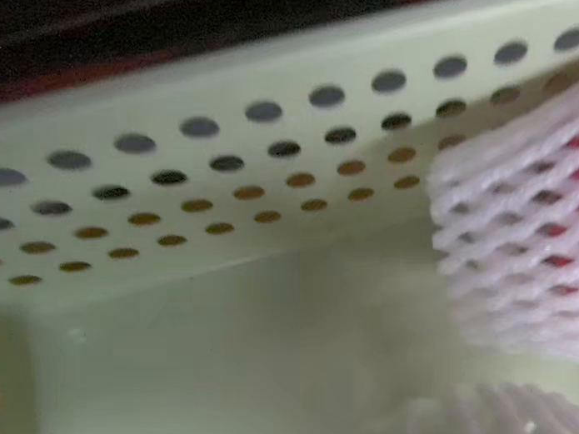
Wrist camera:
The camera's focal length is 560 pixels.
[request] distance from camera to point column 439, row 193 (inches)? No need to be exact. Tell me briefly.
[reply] Point column 439, row 193 sits about 5 inches away.
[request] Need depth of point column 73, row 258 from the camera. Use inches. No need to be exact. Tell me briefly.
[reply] About 7 inches from the camera.
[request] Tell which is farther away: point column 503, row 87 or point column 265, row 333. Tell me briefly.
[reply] It's point column 265, row 333.
